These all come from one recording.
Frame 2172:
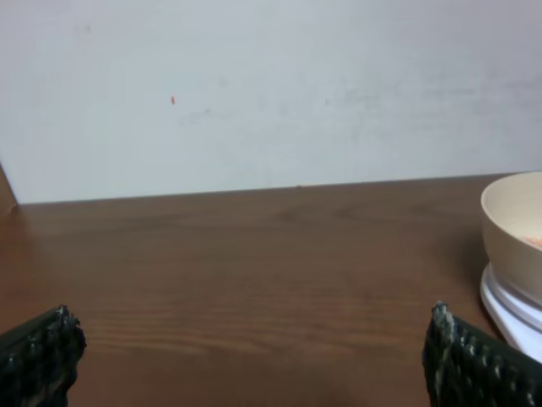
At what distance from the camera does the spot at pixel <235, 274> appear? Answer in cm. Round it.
43
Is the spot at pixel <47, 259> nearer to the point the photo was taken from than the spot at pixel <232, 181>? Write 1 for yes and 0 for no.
1
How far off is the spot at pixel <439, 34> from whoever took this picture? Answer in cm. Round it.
52
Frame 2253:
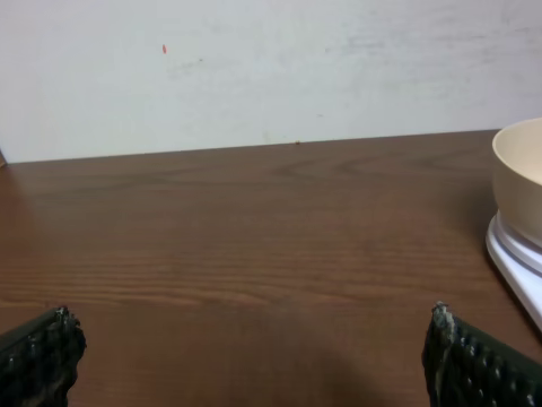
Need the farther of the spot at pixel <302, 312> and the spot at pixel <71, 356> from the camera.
spot at pixel <302, 312>
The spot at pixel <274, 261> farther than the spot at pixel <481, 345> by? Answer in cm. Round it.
28
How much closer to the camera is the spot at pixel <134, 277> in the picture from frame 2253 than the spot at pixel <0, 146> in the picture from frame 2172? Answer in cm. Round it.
27
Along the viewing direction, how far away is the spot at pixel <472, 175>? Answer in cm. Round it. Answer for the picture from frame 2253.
47
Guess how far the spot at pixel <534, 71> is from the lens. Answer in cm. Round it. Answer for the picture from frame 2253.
54
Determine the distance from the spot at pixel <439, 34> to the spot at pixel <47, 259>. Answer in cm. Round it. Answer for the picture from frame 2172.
63
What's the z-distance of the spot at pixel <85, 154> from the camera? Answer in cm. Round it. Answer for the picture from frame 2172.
62
